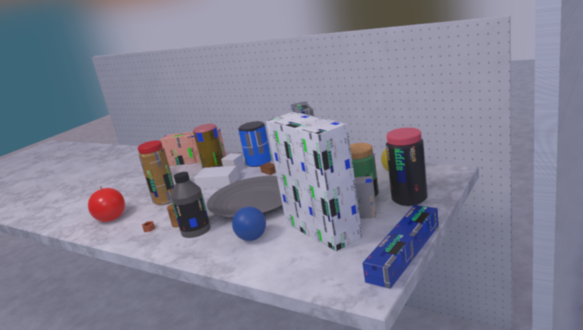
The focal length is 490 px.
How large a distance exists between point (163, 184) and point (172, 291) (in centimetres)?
109.1

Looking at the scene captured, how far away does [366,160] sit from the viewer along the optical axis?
3.276ft

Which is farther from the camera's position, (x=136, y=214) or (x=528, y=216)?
(x=528, y=216)

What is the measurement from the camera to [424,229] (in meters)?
0.838

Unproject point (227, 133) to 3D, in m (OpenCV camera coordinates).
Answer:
(-0.249, -0.123, 1.924)

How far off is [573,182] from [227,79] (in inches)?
52.62

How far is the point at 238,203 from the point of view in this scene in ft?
3.701

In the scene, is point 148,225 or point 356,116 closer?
point 148,225

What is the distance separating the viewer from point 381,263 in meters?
0.748

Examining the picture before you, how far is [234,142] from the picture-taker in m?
1.924

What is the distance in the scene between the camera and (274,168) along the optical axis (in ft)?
4.163

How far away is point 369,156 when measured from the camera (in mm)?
1006

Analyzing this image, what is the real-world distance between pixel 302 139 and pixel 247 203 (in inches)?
13.04

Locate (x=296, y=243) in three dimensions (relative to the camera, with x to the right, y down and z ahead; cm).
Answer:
(1.0, 14.7, 92.5)

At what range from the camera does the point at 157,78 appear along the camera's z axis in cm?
201.2

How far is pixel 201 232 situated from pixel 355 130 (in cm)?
75.6

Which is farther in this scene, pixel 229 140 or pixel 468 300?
pixel 229 140
